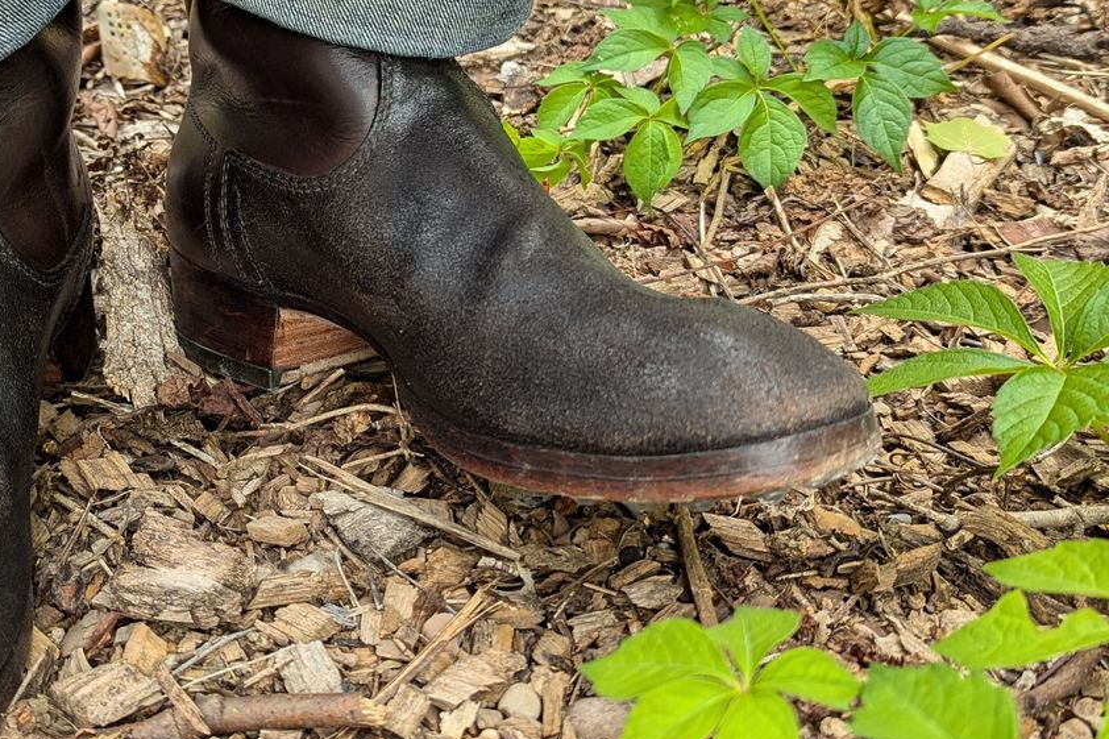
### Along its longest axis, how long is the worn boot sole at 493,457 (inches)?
10.0 inches.

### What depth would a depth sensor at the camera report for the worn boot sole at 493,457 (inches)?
32.1 inches.

